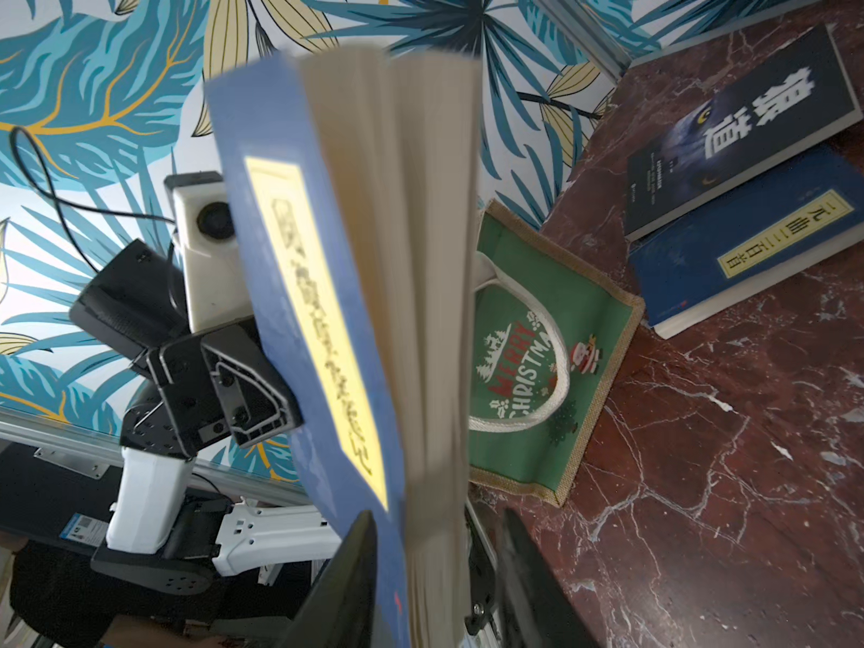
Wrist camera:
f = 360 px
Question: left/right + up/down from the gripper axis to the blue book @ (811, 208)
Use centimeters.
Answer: It's 32.6 centimeters to the right and 2.7 centimeters up in the gripper's frame.

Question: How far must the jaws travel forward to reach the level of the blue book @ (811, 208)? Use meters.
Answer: Roughly 0.262 meters ahead of the tips.

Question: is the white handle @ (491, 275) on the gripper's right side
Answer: yes

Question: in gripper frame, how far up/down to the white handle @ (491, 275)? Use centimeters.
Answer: Shift 3.2 centimeters down.

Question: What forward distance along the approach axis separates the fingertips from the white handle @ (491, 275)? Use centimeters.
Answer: Around 26.3 centimeters forward.

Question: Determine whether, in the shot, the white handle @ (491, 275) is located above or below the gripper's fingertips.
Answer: In the shot, the white handle @ (491, 275) is above the gripper's fingertips.

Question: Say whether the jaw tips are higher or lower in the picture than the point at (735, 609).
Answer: The jaw tips are higher in the picture.

